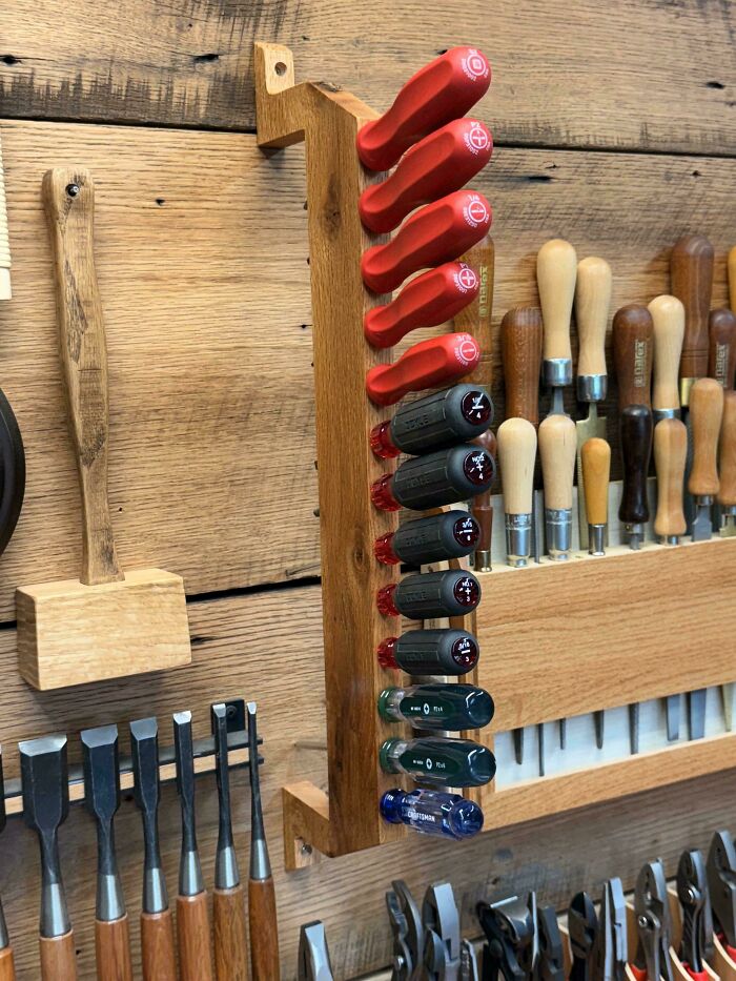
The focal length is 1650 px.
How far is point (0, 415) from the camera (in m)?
1.101
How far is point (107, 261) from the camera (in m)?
1.157
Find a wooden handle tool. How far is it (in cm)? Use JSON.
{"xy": [590, 363], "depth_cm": 130.7}
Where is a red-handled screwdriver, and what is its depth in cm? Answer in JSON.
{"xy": [427, 174], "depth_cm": 101.0}
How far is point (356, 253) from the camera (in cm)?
108.5
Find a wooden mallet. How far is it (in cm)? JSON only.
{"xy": [100, 592], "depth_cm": 108.9}
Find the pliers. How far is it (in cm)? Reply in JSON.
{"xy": [694, 913], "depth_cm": 131.9}
